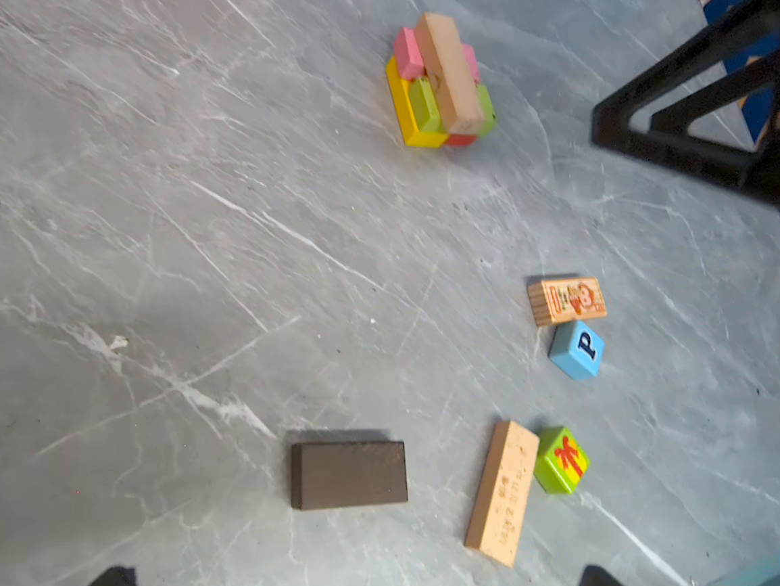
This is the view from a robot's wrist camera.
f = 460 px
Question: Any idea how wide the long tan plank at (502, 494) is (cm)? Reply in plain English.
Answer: 3.0 centimeters or so.

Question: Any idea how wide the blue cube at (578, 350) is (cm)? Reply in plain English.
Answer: 3.7 centimeters or so.

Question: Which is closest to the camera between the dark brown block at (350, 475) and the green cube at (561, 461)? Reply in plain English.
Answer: That would be the dark brown block.

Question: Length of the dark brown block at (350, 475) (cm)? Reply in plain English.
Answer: It comes to about 6.0 centimeters.

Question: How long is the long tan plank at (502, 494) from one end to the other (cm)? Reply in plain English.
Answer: 7.5 centimeters.

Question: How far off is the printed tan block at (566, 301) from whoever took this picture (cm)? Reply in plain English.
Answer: The camera is 33.1 centimeters from the printed tan block at (566, 301).

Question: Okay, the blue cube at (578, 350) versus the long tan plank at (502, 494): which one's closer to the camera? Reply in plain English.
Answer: That would be the long tan plank.

